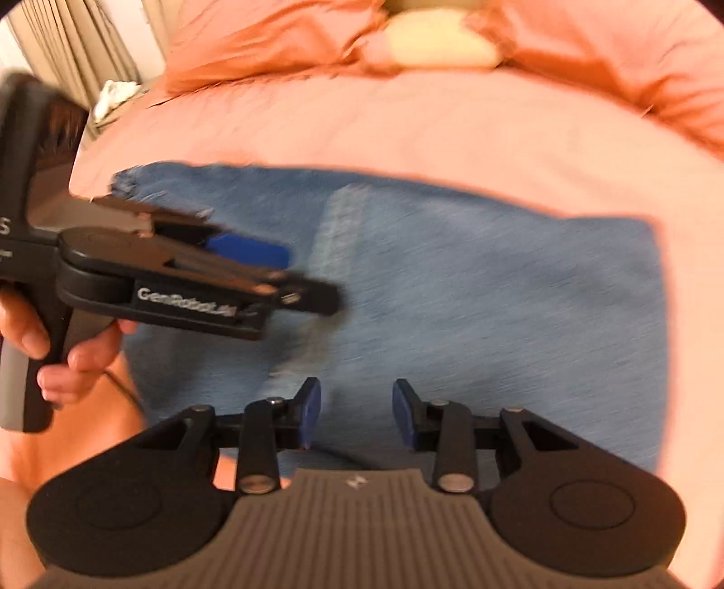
> Give the depth of point (x=543, y=253) relative to the camera. I need it in m. Format: JSON
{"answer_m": 0.195}
> Estimate depth: point (x=596, y=93). I need it in m. Format: JSON
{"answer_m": 0.354}
> point (x=378, y=127) or point (x=401, y=523) nearer to camera
Format: JSON
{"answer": "point (x=401, y=523)"}
> What distance separates point (x=101, y=145) from the camera, in m? Format: JSON
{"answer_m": 0.664}
> How far into the scene is point (x=251, y=19), counting from the camera, in m? Format: JSON
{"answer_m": 0.457}
> Where along the depth axis is point (x=144, y=106), counting from the camera, in m? Format: JSON
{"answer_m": 0.734}
